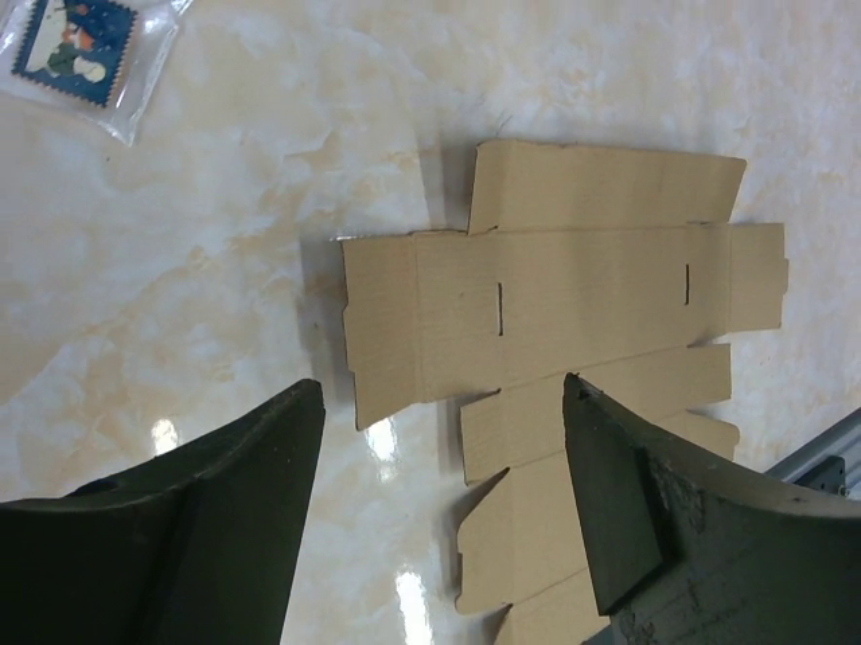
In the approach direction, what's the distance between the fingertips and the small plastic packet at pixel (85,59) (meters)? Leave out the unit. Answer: 0.108
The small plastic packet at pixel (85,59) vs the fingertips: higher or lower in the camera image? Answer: higher
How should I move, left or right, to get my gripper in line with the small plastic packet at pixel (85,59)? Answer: left
